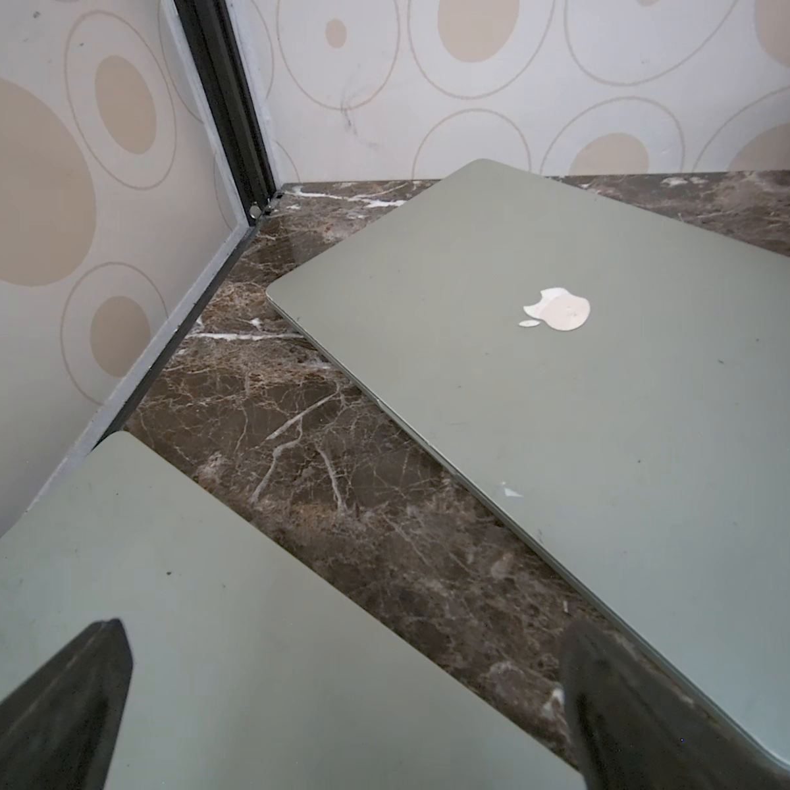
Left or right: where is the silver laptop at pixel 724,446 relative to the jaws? Right!
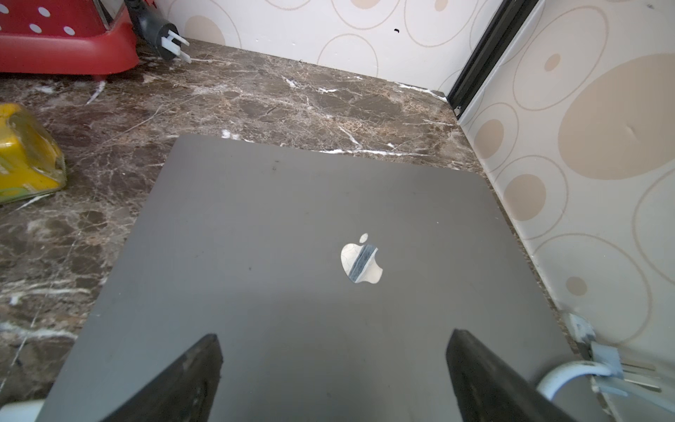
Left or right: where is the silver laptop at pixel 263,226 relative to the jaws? Left!
